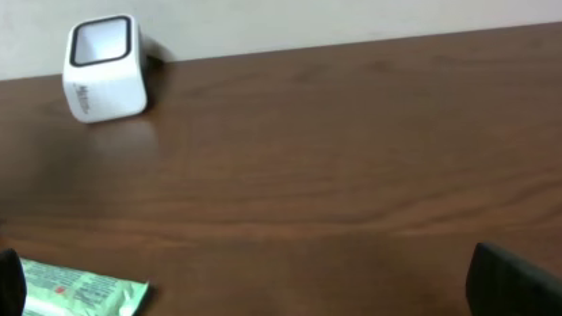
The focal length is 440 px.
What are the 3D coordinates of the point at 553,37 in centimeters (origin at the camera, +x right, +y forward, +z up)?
(31.6, 53.0, 14.1)

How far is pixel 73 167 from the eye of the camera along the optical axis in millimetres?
422

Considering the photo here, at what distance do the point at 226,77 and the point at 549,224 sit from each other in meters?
0.367

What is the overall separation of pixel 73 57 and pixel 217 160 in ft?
0.727

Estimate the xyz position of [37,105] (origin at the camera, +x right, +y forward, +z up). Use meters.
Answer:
(-0.319, 0.544, 0.068)

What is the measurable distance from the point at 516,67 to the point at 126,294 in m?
0.445

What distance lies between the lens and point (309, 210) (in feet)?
1.120

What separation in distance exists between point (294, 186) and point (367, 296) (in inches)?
4.49

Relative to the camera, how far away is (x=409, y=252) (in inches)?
11.87

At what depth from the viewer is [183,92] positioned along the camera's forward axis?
20.53 inches

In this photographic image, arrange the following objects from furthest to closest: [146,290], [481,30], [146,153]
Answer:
1. [481,30]
2. [146,153]
3. [146,290]

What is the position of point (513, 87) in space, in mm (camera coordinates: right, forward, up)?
(229, 451, 70)

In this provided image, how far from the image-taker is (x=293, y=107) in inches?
18.34

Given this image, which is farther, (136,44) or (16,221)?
(136,44)

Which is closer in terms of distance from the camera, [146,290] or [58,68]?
[146,290]

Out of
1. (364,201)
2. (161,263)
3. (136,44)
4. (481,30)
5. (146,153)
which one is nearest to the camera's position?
(161,263)

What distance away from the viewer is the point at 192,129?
453 millimetres

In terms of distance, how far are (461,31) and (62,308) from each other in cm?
53.8

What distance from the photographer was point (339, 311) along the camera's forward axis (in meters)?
0.272

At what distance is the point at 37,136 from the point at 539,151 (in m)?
0.498

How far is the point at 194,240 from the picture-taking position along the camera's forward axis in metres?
0.328

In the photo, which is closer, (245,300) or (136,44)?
(245,300)

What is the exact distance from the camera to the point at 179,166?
40.5 centimetres
